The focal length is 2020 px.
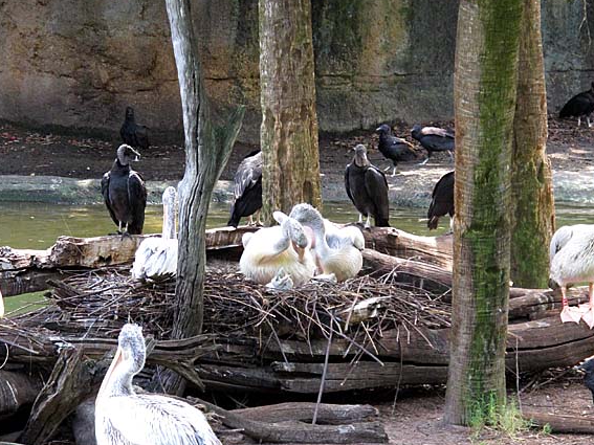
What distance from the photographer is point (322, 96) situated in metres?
34.7

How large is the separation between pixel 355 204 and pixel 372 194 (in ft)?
1.86

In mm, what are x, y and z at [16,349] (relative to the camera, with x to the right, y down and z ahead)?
(-1405, 634, 10104)

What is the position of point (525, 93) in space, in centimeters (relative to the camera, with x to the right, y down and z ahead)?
(161, -91, 1432)

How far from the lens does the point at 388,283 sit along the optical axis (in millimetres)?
13373

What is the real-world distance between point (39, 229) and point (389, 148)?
629cm

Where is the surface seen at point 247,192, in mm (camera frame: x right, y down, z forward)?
(-415, -256, 17057)

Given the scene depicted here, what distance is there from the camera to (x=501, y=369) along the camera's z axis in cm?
1067

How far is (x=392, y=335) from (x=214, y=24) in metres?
22.4

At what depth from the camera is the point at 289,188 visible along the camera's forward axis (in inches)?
593

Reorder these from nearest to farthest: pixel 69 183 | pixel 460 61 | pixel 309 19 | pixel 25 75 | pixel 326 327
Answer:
1. pixel 460 61
2. pixel 326 327
3. pixel 309 19
4. pixel 69 183
5. pixel 25 75

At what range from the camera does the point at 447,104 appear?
35.5 m

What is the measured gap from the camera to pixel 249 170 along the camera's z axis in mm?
17026

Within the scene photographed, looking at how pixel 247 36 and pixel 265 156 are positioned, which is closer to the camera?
pixel 265 156

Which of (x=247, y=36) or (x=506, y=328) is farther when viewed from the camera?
(x=247, y=36)

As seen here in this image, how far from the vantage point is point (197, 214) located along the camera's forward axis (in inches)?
426

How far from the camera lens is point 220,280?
41.9 ft

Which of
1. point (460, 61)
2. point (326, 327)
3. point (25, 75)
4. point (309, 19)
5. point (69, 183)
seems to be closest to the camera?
point (460, 61)

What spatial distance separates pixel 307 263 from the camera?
43.4 feet

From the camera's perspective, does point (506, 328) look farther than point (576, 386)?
No

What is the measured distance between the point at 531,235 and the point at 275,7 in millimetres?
2491

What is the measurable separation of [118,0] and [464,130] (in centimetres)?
2427

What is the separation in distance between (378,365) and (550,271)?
1638 millimetres
